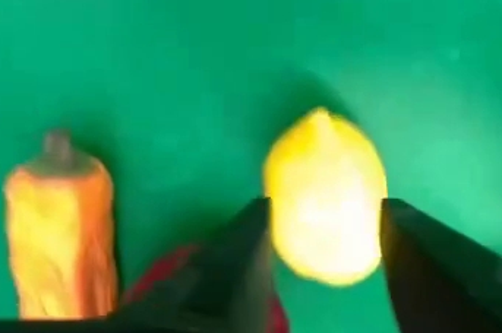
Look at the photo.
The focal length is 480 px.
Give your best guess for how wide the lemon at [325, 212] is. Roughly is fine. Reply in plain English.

I'd estimate 4 centimetres.

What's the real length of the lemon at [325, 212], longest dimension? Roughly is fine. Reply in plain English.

I make the lemon at [325, 212] about 6 centimetres.

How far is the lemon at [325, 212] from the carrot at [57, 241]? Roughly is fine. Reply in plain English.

Approximately 10 centimetres.

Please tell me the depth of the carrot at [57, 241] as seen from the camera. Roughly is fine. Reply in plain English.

Its depth is about 17 centimetres.

